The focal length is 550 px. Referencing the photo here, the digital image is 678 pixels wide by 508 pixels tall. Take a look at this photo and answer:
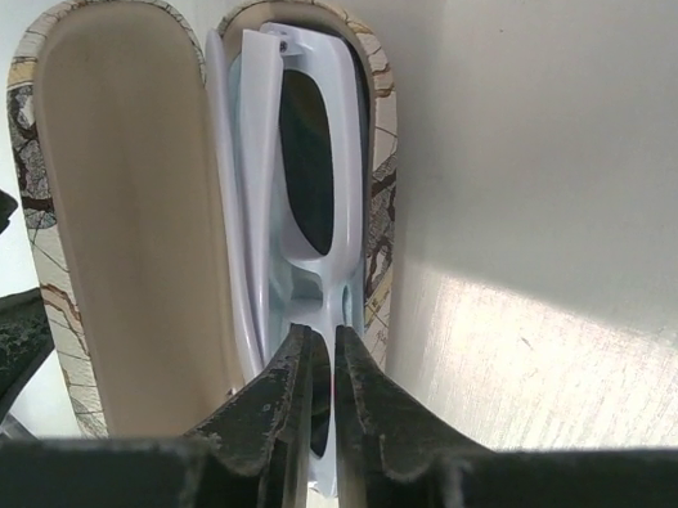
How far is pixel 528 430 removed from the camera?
155 mm

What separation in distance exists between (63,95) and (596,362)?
0.14 metres

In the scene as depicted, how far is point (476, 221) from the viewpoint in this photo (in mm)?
143

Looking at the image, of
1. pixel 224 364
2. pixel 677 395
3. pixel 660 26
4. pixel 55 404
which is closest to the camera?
pixel 660 26

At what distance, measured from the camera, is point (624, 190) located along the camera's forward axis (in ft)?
0.39

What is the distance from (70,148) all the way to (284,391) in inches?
2.66

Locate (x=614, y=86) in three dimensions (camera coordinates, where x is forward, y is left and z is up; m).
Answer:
(0.114, -0.056, 0.034)

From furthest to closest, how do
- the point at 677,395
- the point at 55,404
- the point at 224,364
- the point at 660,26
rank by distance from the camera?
the point at 55,404 > the point at 224,364 > the point at 677,395 > the point at 660,26

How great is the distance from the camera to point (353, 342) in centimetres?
12.6

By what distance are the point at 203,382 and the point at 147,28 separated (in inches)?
3.48

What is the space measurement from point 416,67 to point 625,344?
83mm

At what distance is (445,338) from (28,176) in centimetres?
11.4

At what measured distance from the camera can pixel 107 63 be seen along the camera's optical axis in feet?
0.37

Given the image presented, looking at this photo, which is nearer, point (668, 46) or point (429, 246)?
point (668, 46)

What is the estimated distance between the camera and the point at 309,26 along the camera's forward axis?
0.12 m

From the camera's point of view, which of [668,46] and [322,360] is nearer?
[668,46]

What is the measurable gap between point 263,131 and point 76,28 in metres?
0.04

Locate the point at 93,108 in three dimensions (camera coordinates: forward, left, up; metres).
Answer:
(0.114, 0.051, 0.030)

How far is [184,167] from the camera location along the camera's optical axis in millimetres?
127

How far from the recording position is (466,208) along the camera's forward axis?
0.14 meters

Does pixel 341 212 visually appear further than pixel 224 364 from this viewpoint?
No

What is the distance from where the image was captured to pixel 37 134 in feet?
0.36

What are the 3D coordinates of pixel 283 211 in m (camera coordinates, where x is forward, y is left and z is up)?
(0.130, 0.013, 0.010)
